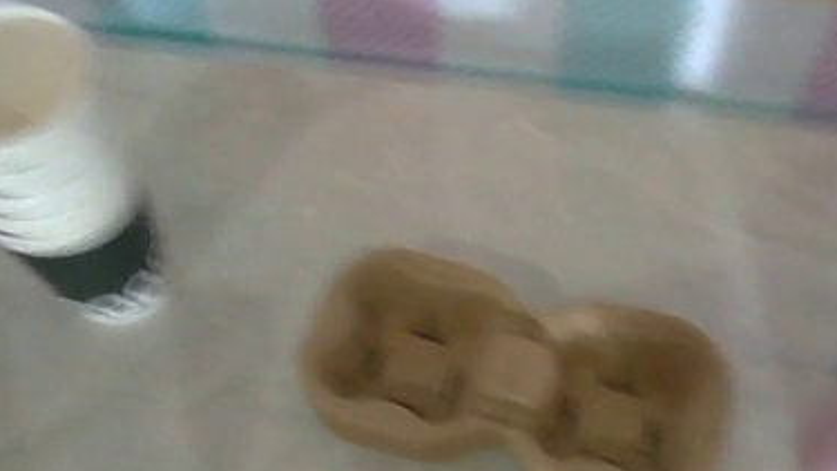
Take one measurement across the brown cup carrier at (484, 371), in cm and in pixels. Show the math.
True span ~ 21.5 cm
Edges: (313, 324), (722, 437)
Apparent span = sqrt((722 - 313)**2 + (437 - 324)**2) = 424 px
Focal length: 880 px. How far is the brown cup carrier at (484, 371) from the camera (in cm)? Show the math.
Depth = focal length * true span / apparent span = 880 * 21.5 / 424 = 44.6 cm
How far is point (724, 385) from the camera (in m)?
0.44
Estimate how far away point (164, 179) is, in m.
0.59
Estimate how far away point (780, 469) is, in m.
0.50
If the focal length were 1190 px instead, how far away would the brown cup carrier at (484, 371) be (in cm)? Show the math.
Depth = focal length * true span / apparent span = 1190 * 21.5 / 424 = 60.3 cm
